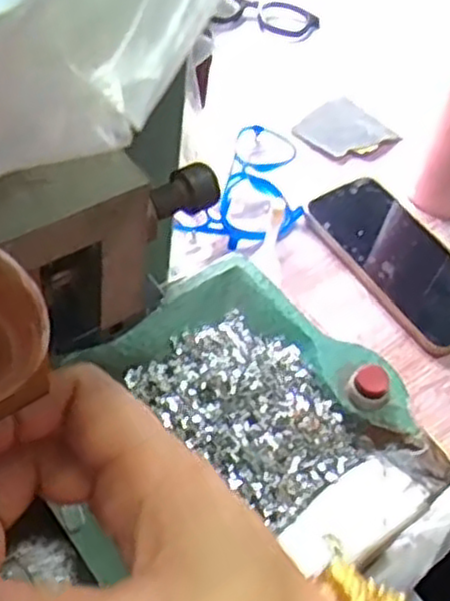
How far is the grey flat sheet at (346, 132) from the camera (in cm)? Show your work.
Endpoints: (291, 131), (400, 139)
Physical size ≈ 9.7 cm
Apparent size = sqrt((400 - 291)^2 + (139 - 131)^2) = 109 px
Focal length ≈ 750 px
Depth = focal length * physical size / apparent size = 750 * 9.7 / 109 = 66.7 cm
